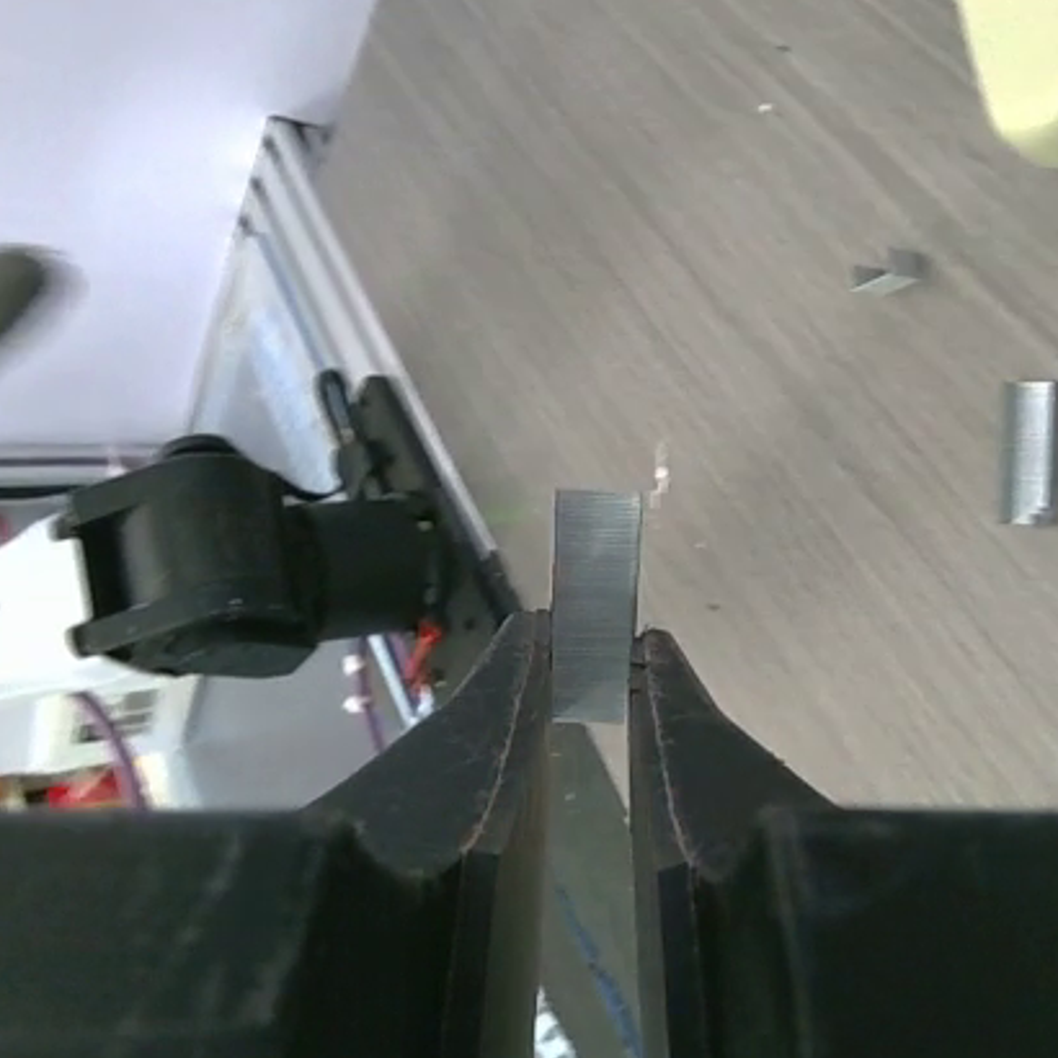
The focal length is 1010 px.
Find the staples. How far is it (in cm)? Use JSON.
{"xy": [599, 558], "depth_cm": 14.9}
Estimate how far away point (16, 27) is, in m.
0.516
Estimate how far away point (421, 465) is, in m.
0.474
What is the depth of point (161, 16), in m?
0.542
